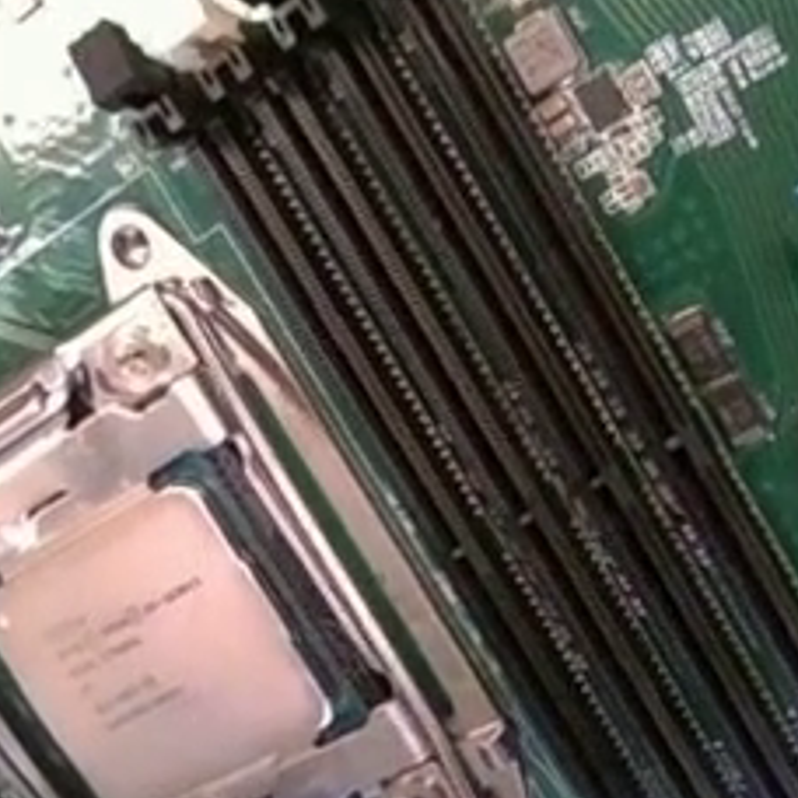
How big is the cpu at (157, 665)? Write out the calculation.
Physical span ≈ 4.2 cm
Edge pixels: (66, 528), (235, 782)
Span in the image = √((235 - 66)² + (782 - 528)²) = 305 px
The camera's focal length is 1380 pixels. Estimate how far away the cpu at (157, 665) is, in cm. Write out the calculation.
Depth = focal length · physical span / span in the image = 1380 · 4.2 / 305 = 19.0 cm
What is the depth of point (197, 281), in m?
0.173
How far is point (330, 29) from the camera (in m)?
0.155
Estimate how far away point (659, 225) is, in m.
0.158
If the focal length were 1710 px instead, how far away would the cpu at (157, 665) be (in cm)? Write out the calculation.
Depth = focal length · physical span / span in the image = 1710 · 4.2 / 305 = 23.5 cm
